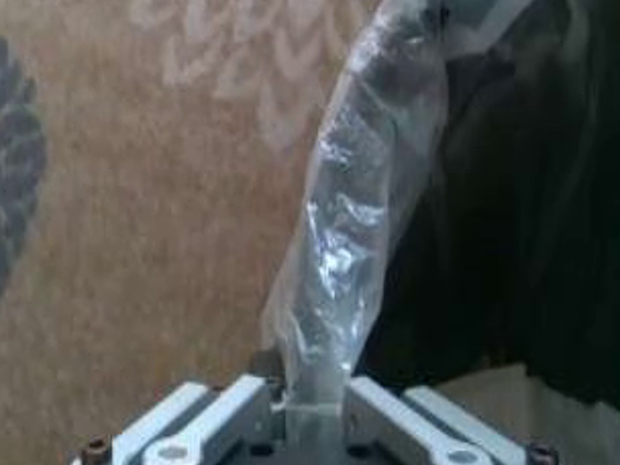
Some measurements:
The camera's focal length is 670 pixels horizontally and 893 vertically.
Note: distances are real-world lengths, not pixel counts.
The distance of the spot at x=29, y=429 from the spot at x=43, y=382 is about 2.9 cm.
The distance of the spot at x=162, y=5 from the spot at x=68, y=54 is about 9.4 cm.
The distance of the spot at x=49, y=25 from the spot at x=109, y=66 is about 6.7 cm.
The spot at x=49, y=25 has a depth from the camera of 60.1 cm.
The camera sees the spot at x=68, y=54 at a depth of 59.7 cm.
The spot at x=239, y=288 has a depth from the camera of 56.0 cm.
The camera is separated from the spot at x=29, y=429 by 52.6 cm.
